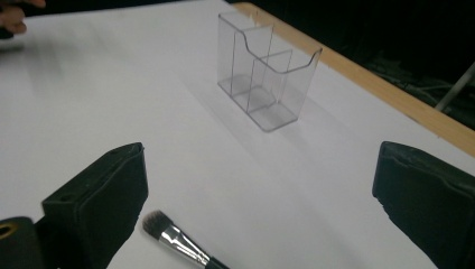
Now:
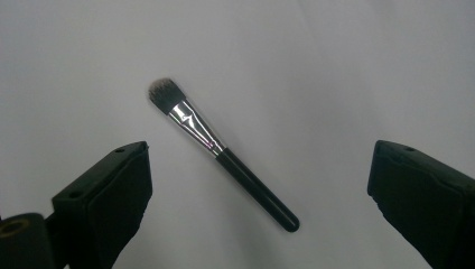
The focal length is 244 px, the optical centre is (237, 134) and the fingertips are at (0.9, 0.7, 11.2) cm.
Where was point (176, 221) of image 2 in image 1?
out of view
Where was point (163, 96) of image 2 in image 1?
[154, 224]
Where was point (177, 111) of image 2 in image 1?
[167, 233]
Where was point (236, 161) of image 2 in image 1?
[224, 265]
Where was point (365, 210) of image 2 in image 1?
out of view
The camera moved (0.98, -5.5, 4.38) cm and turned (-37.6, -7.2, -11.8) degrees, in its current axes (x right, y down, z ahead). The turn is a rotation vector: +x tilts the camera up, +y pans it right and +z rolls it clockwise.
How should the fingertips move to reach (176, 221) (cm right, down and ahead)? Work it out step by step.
In image 1: out of view, so can't triangulate
Depth by eye: about 17.4 cm
Right of the camera = (x - centre x) * depth / focal length = (176 - 237) * 17.4 / 244 = -4.3 cm
Down from the camera = (y - centre y) * depth / focal length = (221 - 134) * 17.4 / 244 = 6.2 cm
From the fingertips = (right, down, depth) - fingertips = (-4.3, 6.2, 17.4) - (0.9, 0.7, 11.2) = (-5.2, 5.5, 6.2) cm
Between the fingers? no
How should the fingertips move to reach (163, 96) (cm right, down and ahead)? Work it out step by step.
In image 1: (154, 224)
Lens distortion: small
With the camera's turn undone = (154, 224) rotated by (37.6, 7.2, 11.8) degrees = (188, 43)
Disparity in y = 43 - 96 = -53 px
Pixels from centre = 43 - 134 = -91 px
Depth = (focal length * move down - pixels from centre * move ahead) / disparity = (244 * (-5.5) - (-91) * 4.38) / (-53) = (-1342 - (-398.58)) / (-53) = -943.42 / (-53) = 17.8 cm
Right of the camera = (x - centre x) * depth / focal length = (163 - 237) * 17.8 / 244 = -5.4 cm
Down from the camera = (y - centre y) * depth / focal length = (96 - 134) * 17.8 / 244 = -2.8 cm
From the fingertips = (right, down, depth) - fingertips = (-5.4, -2.8, 17.8) - (0.9, 0.7, 11.2) = (-6.3, -3.5, 6.6) cm
Between the fingers? no
